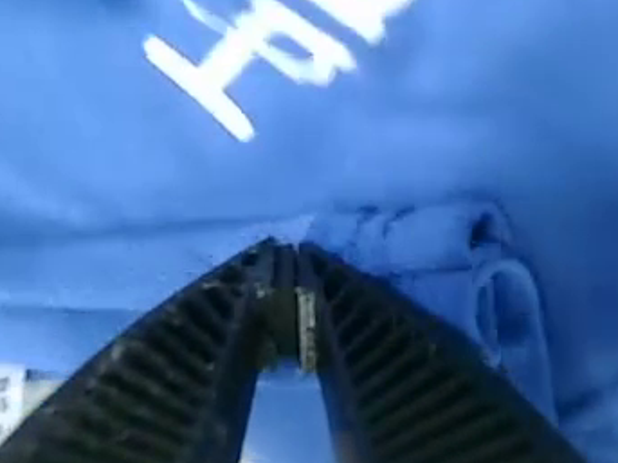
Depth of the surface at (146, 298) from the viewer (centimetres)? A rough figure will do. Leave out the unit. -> 15
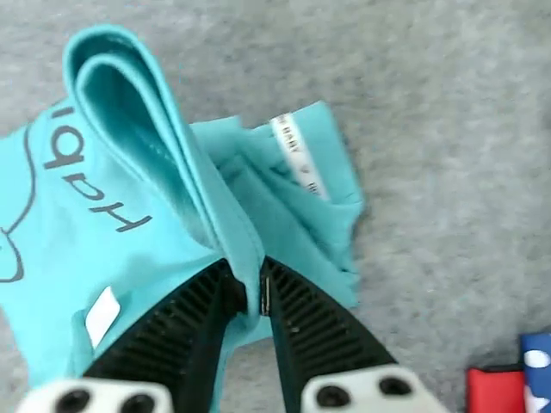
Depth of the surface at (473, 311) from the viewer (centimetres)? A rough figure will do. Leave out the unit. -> 24
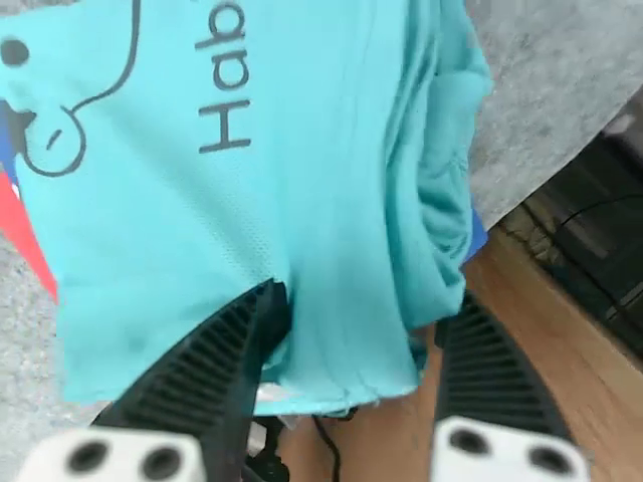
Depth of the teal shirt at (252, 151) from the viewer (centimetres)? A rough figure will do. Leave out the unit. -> 15
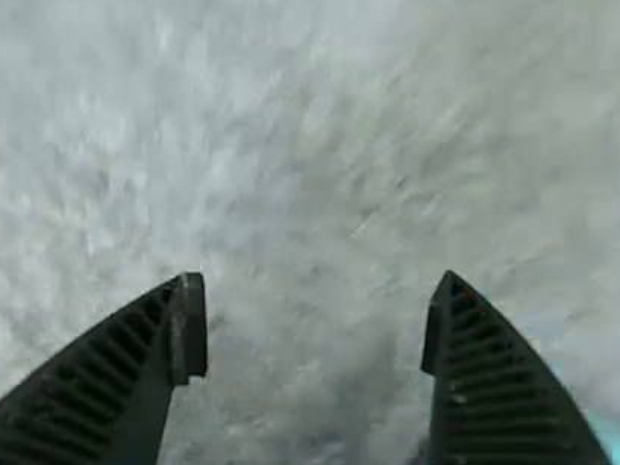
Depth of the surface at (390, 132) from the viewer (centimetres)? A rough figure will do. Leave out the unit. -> 17
